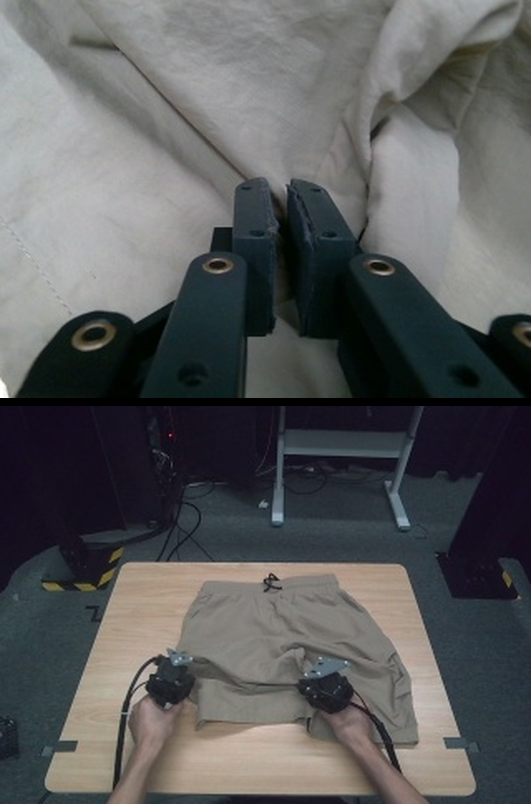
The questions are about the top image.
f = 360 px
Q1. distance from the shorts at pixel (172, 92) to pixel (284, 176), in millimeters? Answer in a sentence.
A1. The distance separating the shorts at pixel (172, 92) and pixel (284, 176) is roughly 63 mm.

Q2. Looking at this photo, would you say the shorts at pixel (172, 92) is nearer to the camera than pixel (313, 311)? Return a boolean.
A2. False

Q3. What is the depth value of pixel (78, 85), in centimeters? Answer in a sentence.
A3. Pixel (78, 85) is at a depth of 17.1 cm.

